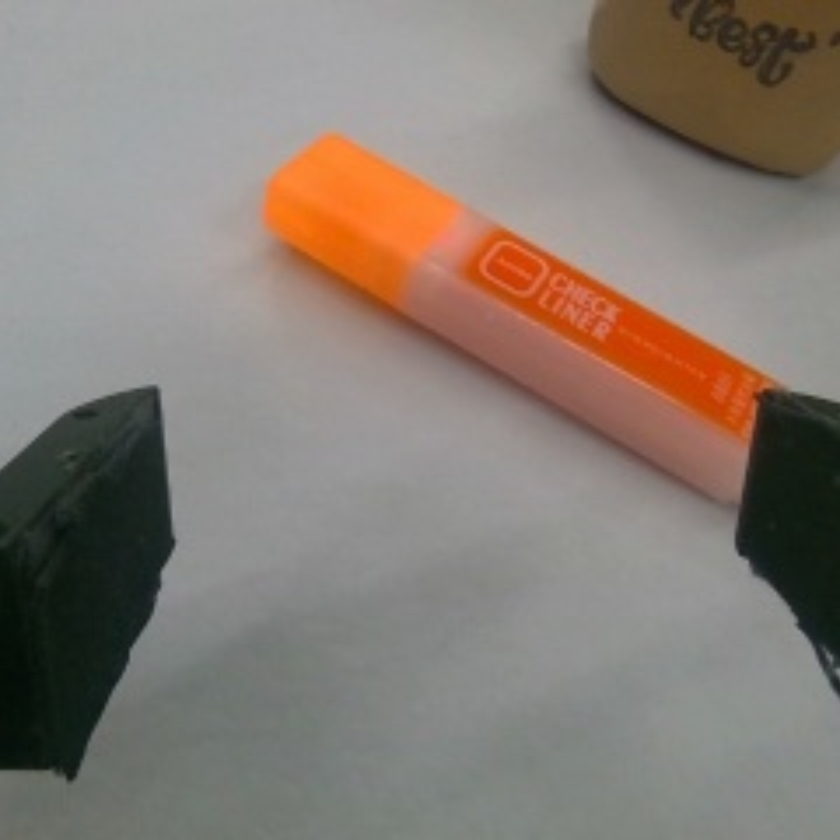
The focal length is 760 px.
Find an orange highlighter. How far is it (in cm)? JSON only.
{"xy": [621, 369], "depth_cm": 14.1}
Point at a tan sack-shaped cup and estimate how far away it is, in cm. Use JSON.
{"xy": [768, 78], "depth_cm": 18.2}
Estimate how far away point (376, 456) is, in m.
0.142
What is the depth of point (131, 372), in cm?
14.6
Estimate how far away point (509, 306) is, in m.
0.145
